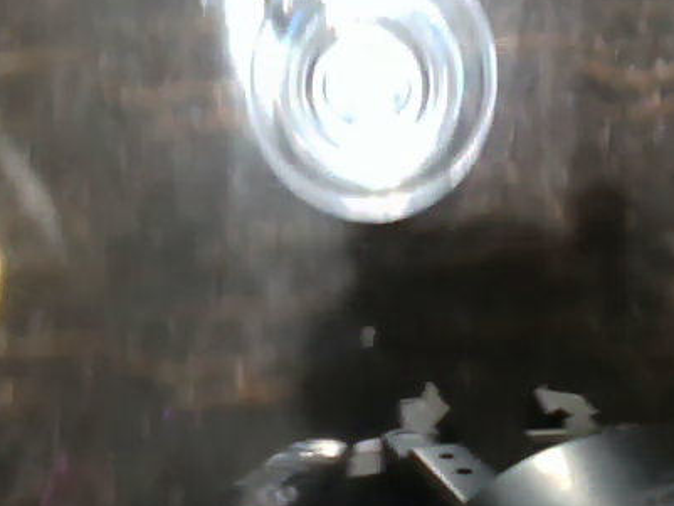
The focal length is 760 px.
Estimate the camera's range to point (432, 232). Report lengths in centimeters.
41.2 centimeters
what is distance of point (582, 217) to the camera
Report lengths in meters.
0.408 meters
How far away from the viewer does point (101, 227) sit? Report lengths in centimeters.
41.5 centimeters
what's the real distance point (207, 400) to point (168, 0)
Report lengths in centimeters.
21.6 centimeters
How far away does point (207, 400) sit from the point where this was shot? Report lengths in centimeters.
43.2 centimeters
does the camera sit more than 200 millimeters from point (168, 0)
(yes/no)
yes
